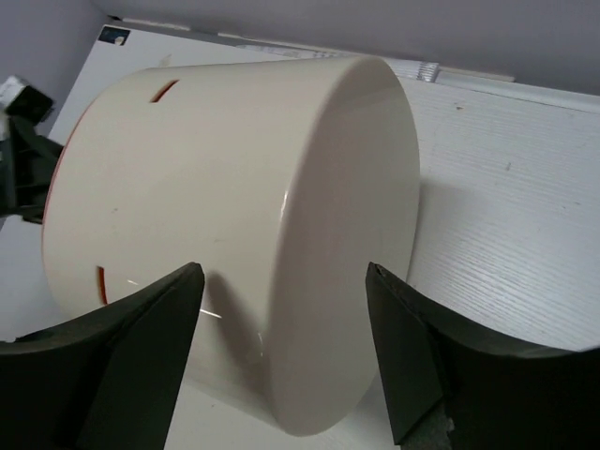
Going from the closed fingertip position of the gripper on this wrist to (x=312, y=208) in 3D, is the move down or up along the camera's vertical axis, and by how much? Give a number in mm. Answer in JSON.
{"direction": "up", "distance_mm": 26}

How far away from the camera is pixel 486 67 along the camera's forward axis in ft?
1.238

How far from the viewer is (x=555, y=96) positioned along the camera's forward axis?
342 millimetres

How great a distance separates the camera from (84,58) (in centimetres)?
80.3

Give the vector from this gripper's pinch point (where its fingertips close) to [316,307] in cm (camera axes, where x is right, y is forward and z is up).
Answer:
(1.4, 2.5, -2.0)

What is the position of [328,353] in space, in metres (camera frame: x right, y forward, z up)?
(0.015, 0.198, -0.067)

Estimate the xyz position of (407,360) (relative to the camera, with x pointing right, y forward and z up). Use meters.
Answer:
(0.027, 0.094, -0.033)

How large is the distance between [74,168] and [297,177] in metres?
0.148

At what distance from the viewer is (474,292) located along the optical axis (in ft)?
1.071

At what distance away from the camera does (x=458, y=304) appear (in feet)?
1.082

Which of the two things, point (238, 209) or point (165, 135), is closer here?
point (238, 209)

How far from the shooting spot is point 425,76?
1.341 ft

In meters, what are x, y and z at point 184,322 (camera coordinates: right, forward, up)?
(-0.039, 0.123, -0.031)

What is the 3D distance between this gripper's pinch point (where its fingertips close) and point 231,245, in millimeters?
25

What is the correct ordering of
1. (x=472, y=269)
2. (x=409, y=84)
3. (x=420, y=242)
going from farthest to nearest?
(x=409, y=84) → (x=420, y=242) → (x=472, y=269)

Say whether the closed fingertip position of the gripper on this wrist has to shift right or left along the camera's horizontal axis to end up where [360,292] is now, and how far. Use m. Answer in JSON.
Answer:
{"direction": "right", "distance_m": 0.043}

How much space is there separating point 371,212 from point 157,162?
0.118 meters

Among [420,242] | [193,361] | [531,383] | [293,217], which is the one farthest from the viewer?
[420,242]

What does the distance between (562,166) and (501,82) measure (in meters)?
0.109

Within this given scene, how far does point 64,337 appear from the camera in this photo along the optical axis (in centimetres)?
7.2

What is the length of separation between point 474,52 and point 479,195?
0.483ft

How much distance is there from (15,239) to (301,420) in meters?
0.803

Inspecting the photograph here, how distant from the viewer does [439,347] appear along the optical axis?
0.074 m

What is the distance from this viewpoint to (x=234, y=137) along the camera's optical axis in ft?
0.543

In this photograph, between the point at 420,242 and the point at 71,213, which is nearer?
the point at 71,213

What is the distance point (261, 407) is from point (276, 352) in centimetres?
3.1

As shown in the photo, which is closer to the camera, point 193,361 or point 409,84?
point 193,361
